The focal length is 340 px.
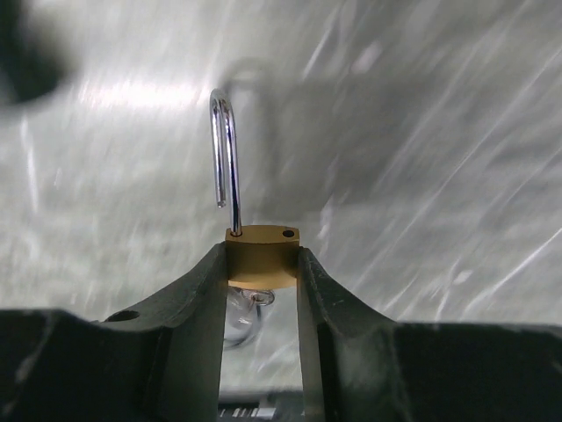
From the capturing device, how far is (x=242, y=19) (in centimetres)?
11.8

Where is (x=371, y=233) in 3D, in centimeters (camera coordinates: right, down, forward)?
(4.8, 1.1, 17.9)

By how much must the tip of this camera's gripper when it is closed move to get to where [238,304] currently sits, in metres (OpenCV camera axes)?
(-0.016, 0.030, 0.031)

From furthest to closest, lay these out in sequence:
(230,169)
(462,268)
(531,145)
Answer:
(462,268)
(531,145)
(230,169)

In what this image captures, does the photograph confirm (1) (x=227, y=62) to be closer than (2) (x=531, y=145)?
Yes

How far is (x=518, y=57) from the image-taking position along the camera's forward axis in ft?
0.417

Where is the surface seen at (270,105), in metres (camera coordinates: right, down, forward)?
(-0.004, -0.043, 0.137)

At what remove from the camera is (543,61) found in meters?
0.128

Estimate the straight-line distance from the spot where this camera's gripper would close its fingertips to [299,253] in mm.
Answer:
17

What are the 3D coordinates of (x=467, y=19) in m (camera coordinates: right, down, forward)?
(0.066, -0.068, 0.119)

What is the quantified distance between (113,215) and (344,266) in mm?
125

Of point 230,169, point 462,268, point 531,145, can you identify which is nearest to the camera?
point 230,169

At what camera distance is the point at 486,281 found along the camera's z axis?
0.204m

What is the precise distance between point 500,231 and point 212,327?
0.157 metres

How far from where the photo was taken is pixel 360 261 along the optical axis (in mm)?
192

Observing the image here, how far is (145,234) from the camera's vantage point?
0.583 ft

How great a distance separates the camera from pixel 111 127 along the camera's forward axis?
0.465ft

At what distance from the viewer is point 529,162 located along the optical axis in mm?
154

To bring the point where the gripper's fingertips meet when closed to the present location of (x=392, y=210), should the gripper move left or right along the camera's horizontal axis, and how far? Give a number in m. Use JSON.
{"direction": "right", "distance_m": 0.062}

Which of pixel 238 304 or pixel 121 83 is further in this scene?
pixel 238 304

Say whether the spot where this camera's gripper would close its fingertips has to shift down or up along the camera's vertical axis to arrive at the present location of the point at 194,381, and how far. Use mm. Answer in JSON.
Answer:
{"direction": "down", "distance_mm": 26}

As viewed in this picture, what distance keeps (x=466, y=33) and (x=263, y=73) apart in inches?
2.93

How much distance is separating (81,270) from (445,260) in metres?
0.206

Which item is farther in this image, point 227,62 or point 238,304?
point 238,304

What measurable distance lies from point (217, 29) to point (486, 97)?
0.352ft

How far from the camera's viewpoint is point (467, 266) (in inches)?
7.71

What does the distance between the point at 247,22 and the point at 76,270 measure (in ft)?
0.531
